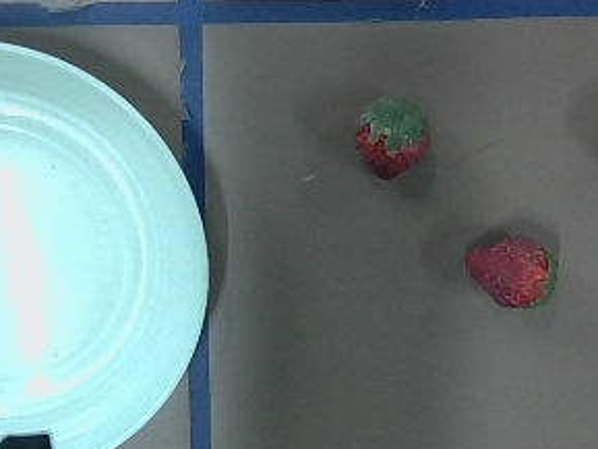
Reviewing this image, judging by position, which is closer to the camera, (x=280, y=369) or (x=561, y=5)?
(x=561, y=5)

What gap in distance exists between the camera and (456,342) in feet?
1.464

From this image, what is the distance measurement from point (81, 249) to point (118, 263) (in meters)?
0.017

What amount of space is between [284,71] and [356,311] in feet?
0.370

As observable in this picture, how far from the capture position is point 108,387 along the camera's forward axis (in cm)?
42.9

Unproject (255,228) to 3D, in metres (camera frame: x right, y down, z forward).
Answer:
(-0.019, 0.002, 0.428)

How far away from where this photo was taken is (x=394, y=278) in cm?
43.7

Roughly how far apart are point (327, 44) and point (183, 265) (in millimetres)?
112

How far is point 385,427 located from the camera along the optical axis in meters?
0.455

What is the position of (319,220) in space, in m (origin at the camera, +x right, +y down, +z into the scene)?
(0.009, -0.002, 0.428)

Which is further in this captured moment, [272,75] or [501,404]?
[501,404]

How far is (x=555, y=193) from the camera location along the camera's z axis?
1.413ft

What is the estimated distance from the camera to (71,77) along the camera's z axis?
0.386 m

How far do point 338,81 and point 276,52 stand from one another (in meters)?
0.029

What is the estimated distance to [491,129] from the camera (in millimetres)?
422

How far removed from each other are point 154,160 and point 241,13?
0.234ft

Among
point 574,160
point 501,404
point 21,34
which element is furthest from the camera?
point 501,404

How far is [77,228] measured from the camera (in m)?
0.417

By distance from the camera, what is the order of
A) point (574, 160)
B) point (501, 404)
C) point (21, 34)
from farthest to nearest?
point (501, 404) > point (574, 160) > point (21, 34)

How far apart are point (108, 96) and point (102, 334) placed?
11.0cm

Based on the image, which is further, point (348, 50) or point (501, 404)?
point (501, 404)

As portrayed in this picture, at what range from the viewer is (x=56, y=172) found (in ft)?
1.344

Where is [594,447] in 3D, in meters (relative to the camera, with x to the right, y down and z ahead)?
(0.140, 0.106, 0.464)
